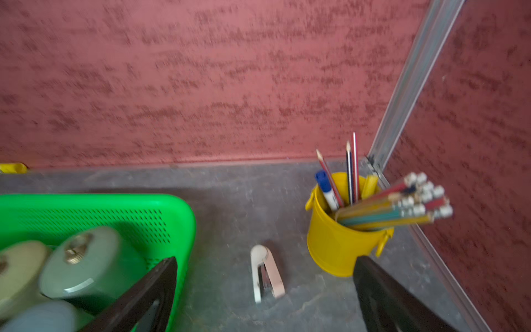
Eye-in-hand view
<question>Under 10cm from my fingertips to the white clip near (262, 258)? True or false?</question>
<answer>false</answer>
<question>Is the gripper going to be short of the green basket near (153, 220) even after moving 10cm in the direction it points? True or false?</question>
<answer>true</answer>
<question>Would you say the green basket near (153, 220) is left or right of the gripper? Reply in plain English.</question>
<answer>Going by the photo, left.</answer>
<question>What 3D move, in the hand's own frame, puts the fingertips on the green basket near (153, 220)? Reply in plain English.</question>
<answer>Go 17.3cm left, 11.9cm down and 16.2cm forward.</answer>
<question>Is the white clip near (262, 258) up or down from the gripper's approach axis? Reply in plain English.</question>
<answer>It's down in the gripper's frame.</answer>
